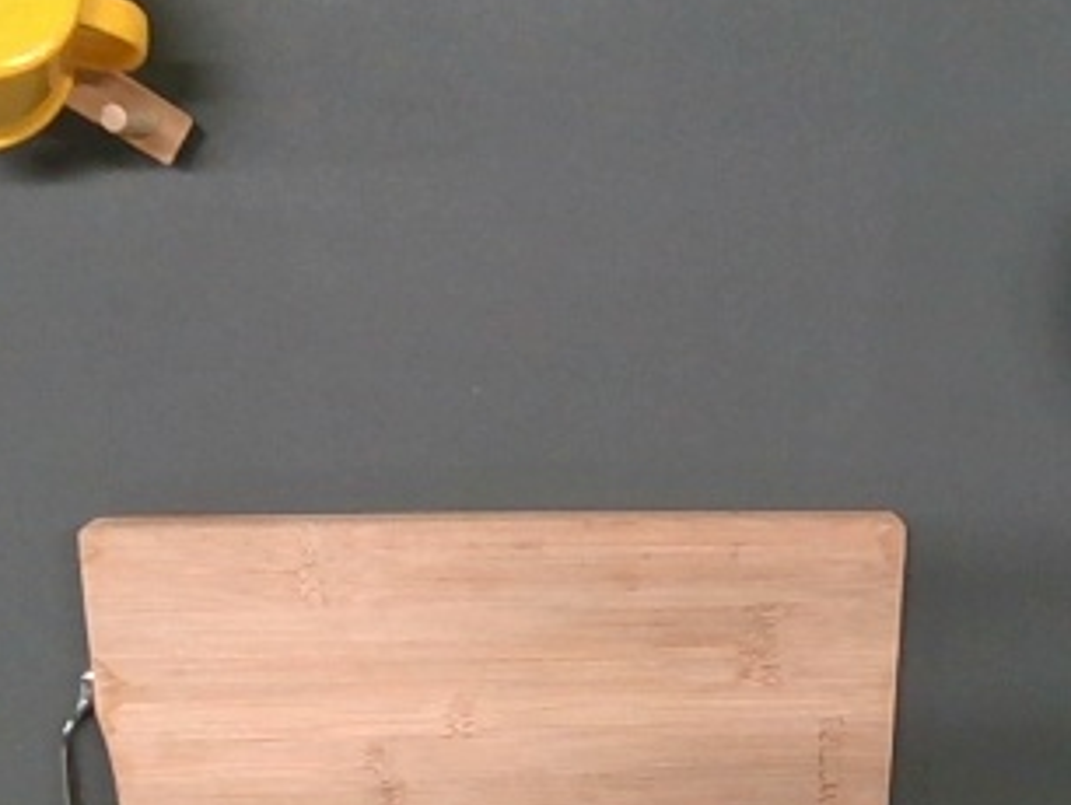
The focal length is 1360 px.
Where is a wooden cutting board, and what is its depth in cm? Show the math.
Position in the image: (467, 775)
Edge pixels: (115, 782), (885, 775)
Apparent span = sqrt((885 - 115)^2 + (782 - 775)^2) = 770 px
True span: about 32.4 cm
Distance from the camera = focal length * true span / apparent span = 1360 * 32.4 / 770 = 57.2 cm
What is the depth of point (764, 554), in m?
0.547
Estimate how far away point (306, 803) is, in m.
0.572
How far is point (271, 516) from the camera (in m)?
0.543
